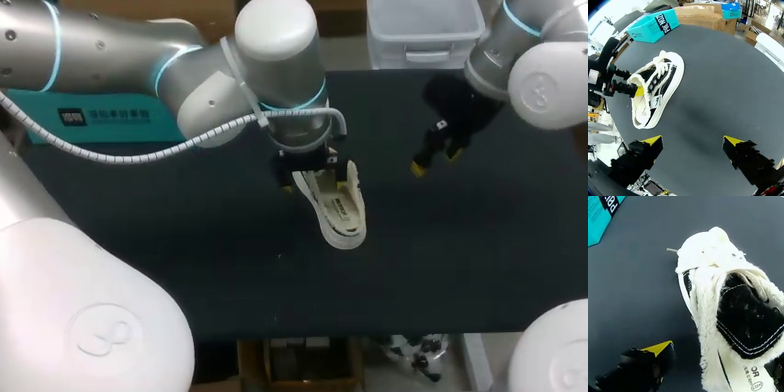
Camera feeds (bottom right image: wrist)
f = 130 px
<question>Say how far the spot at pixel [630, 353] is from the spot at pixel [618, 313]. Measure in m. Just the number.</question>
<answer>0.138</answer>
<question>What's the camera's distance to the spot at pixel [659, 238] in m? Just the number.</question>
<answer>0.221</answer>
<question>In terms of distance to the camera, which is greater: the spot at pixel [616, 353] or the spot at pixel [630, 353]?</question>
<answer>spot at pixel [616, 353]</answer>
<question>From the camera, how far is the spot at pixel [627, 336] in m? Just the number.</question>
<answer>0.176</answer>
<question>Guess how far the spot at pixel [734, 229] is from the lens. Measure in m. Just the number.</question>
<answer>0.215</answer>
